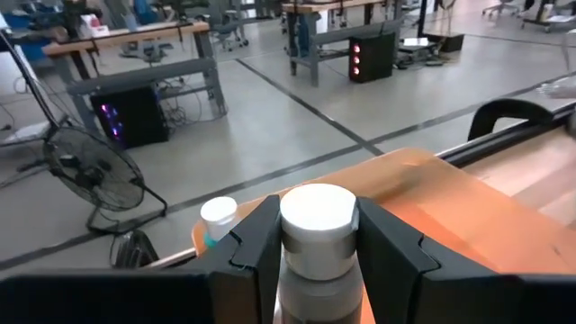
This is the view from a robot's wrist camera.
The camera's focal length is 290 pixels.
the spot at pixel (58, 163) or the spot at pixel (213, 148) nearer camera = the spot at pixel (58, 163)
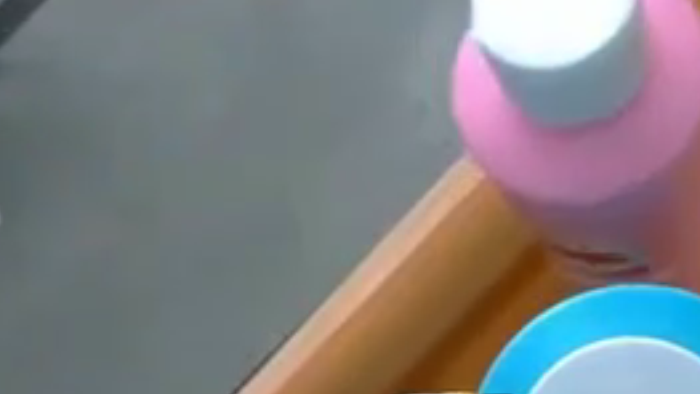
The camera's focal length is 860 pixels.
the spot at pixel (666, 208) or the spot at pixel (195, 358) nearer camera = the spot at pixel (666, 208)
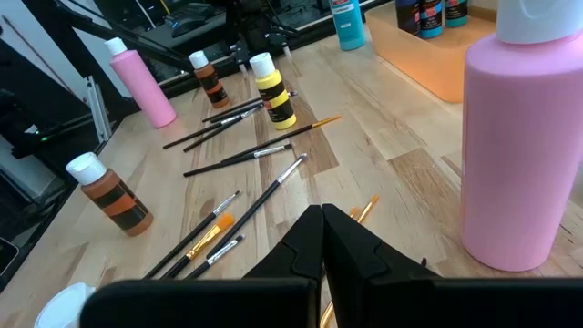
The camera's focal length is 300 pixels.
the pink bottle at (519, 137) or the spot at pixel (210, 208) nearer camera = the pink bottle at (519, 137)
